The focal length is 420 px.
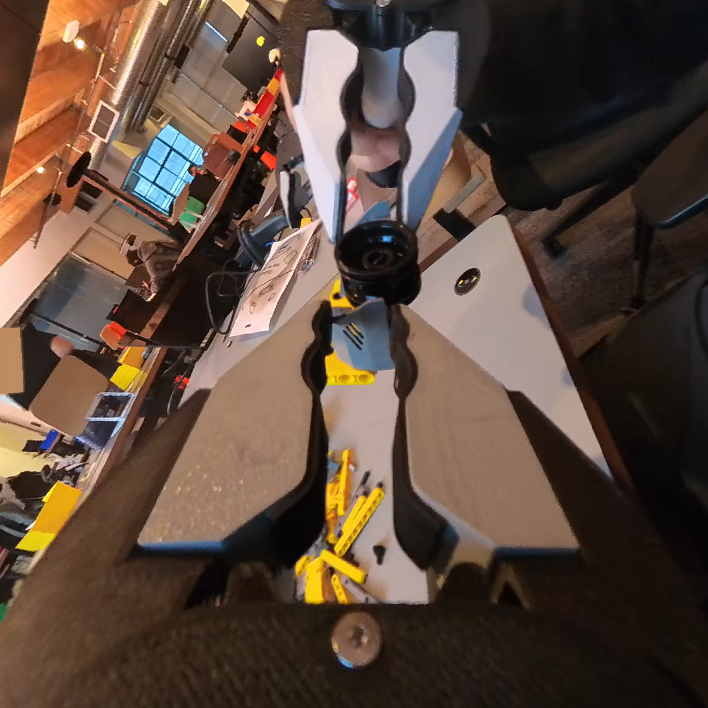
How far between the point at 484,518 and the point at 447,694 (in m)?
0.027

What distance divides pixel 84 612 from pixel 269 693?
29 mm

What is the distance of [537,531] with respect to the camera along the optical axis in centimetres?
6.6

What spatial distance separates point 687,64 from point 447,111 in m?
0.251

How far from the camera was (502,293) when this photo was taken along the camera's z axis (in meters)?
0.398

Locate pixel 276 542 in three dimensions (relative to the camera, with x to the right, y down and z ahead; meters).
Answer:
(-0.013, 0.031, 0.070)

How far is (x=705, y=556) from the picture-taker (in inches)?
13.15

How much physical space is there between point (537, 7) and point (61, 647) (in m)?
0.371

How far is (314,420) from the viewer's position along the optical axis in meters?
0.089

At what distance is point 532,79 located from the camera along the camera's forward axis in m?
0.288

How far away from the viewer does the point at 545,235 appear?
123.7cm

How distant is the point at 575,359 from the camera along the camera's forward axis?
31.3cm

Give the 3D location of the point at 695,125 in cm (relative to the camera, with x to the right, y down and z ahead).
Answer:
(30.0, -20.1, 35.7)

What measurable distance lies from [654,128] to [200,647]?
0.916m

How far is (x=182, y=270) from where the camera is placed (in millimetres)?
1130

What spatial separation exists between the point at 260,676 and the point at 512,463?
52 mm

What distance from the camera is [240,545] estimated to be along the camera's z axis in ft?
0.215

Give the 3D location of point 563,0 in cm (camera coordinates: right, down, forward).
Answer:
(13.6, -23.0, 26.5)
